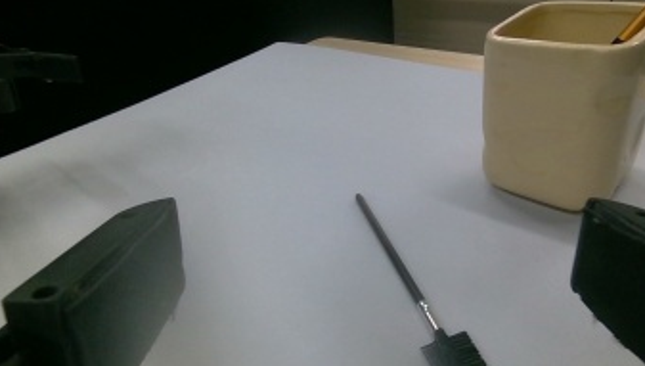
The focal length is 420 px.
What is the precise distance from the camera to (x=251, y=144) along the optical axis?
431mm

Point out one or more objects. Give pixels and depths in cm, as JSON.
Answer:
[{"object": "brush", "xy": [412, 296], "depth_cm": 23.3}]

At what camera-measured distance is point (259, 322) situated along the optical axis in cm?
24.2

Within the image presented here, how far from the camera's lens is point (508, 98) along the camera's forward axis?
245mm

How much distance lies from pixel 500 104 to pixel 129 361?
24.4 cm

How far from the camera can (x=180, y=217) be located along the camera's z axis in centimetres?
34.7

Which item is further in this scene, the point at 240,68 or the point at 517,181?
the point at 240,68

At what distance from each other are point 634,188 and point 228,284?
27.6 cm

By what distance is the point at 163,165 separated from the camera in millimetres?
429

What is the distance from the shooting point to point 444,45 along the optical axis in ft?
5.514

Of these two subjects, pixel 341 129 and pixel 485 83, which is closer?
pixel 485 83

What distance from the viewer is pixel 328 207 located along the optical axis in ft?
1.041

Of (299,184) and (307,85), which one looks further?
(307,85)

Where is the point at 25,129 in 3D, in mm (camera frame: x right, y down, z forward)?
(-581, -105, 832)

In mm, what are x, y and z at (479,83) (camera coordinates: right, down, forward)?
(172, -109, 447)

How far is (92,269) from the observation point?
0.065 meters

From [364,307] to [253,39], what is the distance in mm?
998

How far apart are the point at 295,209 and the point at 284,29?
952 mm
